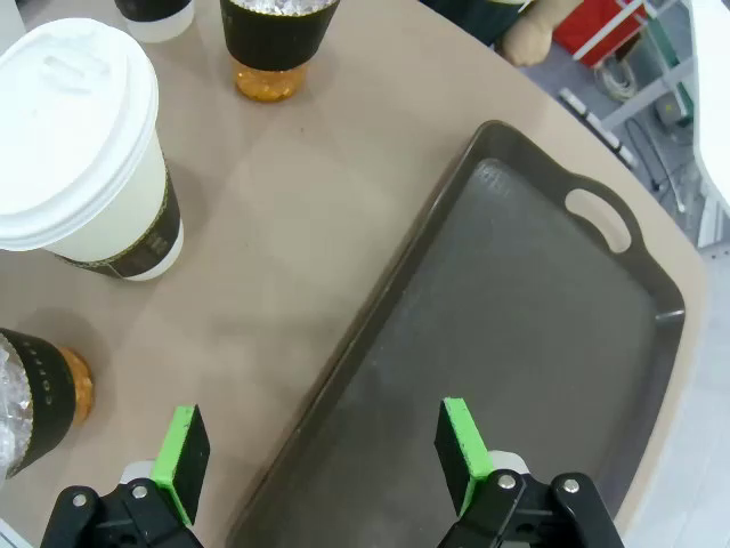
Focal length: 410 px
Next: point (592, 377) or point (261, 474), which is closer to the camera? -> point (261, 474)
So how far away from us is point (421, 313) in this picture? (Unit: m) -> 0.288
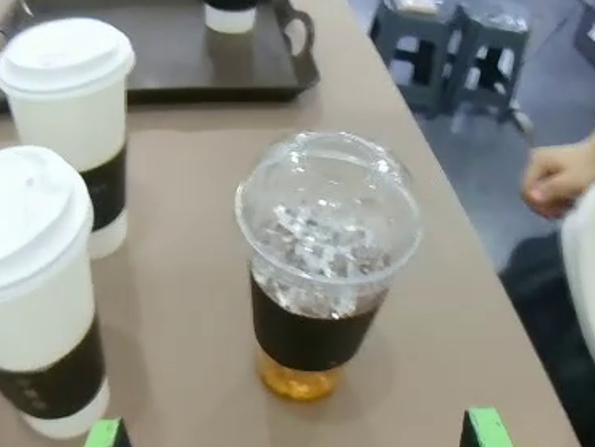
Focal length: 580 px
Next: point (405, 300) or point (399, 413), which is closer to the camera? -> point (399, 413)
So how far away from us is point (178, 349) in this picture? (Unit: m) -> 0.384
